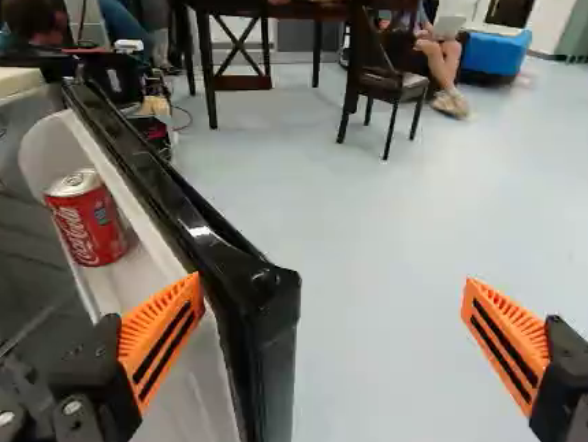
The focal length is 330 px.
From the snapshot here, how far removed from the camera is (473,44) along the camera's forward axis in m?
3.332

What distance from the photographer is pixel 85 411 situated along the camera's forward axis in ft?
0.361

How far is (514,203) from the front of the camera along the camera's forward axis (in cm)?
166.8

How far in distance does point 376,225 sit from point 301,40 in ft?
10.102

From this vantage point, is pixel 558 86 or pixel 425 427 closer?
pixel 425 427

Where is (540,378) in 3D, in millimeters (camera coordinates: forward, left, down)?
(106, -87, 56)

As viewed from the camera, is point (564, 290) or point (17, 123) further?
point (564, 290)

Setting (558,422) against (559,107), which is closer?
(558,422)

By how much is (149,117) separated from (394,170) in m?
1.301

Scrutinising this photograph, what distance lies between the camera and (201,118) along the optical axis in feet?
7.876

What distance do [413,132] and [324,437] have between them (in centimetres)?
201.5

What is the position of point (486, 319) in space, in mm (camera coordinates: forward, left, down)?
(149, -93, 48)

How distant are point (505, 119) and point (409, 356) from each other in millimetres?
2668

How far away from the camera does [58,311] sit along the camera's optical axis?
751mm

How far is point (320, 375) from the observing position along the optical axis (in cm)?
95.3

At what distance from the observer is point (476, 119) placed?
2670mm

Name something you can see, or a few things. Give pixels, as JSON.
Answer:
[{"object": "red can", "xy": [90, 218]}, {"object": "fridge door", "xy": [256, 307]}, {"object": "dark chair", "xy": [386, 60]}]

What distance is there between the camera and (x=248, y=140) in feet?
7.059
